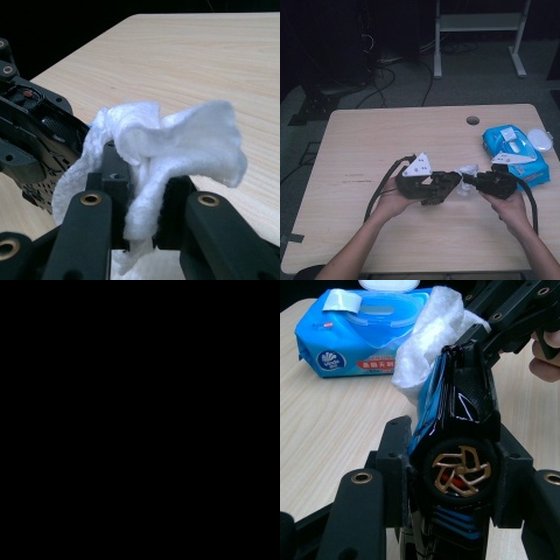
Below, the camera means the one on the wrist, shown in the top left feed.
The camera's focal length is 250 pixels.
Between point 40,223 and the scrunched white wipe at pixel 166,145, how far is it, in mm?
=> 197 mm
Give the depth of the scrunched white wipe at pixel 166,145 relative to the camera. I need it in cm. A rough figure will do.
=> 9 cm
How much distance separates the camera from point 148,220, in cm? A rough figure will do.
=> 8 cm
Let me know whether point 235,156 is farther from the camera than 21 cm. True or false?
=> false
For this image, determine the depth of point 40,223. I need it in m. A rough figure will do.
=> 0.23 m
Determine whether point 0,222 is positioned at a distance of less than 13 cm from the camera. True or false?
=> false
